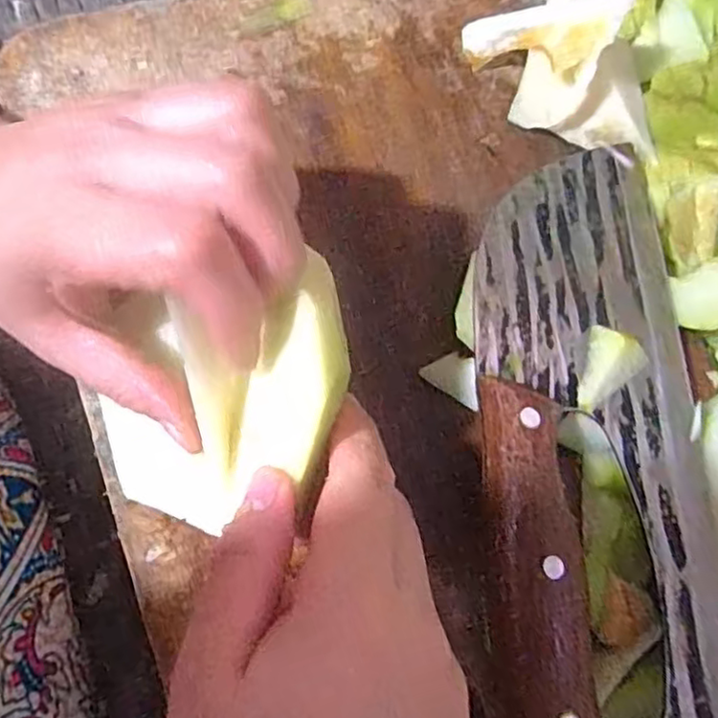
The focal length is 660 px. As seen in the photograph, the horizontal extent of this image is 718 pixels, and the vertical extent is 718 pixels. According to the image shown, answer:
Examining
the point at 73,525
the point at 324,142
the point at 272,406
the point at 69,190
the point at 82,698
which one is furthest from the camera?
the point at 324,142

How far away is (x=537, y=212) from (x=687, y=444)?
0.103 metres

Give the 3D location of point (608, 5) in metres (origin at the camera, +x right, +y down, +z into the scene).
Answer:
(0.096, -0.136, 0.262)

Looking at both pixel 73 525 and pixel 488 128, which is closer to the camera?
pixel 73 525

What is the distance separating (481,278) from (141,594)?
0.535 ft

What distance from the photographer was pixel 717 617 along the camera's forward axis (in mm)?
225

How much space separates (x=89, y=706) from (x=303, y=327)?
0.146m

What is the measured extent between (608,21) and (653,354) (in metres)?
0.129

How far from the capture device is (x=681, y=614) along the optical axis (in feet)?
0.727

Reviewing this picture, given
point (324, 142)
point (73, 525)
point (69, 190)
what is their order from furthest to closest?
1. point (324, 142)
2. point (73, 525)
3. point (69, 190)

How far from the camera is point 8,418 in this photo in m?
0.240

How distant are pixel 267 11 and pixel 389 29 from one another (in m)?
0.053

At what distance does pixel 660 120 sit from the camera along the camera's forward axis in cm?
29.6

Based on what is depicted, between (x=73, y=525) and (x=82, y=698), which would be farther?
(x=73, y=525)

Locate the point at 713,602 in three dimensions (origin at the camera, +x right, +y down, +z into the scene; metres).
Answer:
(0.119, 0.082, 0.226)

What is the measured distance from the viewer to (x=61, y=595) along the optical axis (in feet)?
0.725

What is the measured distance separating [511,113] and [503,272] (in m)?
0.081

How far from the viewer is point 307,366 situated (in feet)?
0.598

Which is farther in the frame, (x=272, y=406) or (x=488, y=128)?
(x=488, y=128)

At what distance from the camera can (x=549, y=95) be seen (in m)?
0.283

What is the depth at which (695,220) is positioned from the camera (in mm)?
280

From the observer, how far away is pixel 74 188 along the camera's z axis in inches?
6.47

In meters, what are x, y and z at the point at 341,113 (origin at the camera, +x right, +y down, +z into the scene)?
(-0.008, -0.103, 0.280)
